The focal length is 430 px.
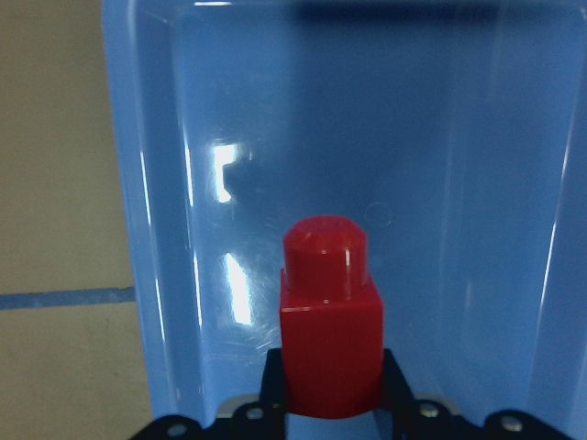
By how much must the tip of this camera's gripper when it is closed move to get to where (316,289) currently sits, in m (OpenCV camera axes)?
(-0.006, -0.036, -0.027)

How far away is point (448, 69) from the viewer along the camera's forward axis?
22.3 centimetres

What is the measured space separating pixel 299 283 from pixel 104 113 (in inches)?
5.96

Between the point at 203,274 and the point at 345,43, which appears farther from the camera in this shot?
the point at 203,274

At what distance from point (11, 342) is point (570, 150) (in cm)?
34.5

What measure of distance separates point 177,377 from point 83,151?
134 millimetres

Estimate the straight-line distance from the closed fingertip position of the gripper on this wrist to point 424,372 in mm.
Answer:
142

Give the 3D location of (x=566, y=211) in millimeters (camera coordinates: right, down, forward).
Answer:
(157, -6, 246)

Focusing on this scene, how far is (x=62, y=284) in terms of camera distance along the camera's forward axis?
24.6 cm

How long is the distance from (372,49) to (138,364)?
22.9 centimetres

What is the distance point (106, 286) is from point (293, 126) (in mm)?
142

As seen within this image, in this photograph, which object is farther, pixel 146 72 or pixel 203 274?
pixel 203 274

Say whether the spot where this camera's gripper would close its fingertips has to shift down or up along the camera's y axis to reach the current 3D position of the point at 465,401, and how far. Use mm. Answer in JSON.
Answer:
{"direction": "down", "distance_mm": 63}

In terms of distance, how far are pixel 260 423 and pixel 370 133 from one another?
16.6 cm

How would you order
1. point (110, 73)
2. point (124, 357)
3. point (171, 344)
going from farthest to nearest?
point (124, 357), point (171, 344), point (110, 73)

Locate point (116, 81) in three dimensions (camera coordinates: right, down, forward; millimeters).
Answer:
(-80, -63, 190)

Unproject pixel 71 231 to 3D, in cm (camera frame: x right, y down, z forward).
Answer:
(-12.5, 0.5, 23.7)

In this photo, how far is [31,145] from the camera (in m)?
0.223

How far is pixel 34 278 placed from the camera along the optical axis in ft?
0.800

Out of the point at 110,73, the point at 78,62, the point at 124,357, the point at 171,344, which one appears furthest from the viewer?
the point at 124,357

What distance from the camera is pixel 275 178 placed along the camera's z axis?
23.5 cm

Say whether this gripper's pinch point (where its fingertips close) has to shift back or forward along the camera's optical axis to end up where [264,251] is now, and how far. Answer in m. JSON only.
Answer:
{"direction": "forward", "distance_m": 0.086}

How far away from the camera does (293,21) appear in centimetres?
21.2

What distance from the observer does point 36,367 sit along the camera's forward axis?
26.1 cm

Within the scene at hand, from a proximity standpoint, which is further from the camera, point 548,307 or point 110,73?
point 548,307

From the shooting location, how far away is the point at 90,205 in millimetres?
233

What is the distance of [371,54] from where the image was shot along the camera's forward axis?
21.9 cm
